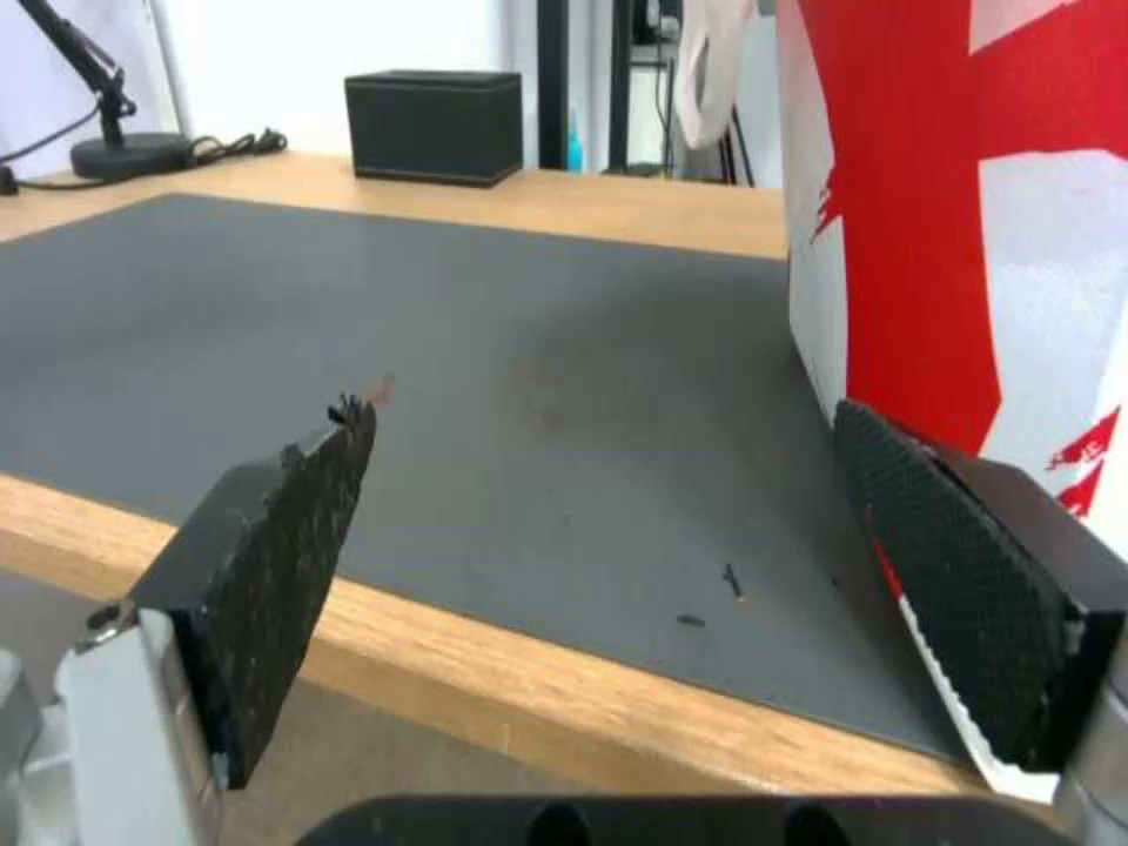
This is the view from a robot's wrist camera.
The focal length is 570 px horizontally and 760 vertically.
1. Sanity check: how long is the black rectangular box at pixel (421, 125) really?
approx. 223 mm
